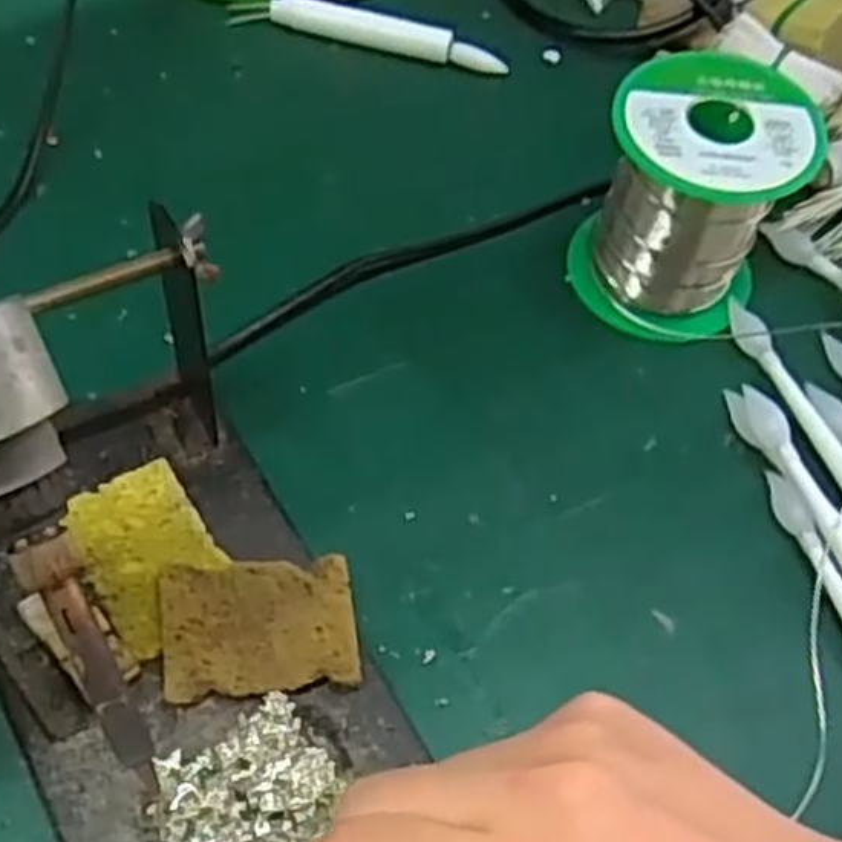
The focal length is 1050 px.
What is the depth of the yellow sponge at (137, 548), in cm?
31.8
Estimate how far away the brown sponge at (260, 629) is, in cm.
30.6
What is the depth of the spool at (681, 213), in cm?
37.0
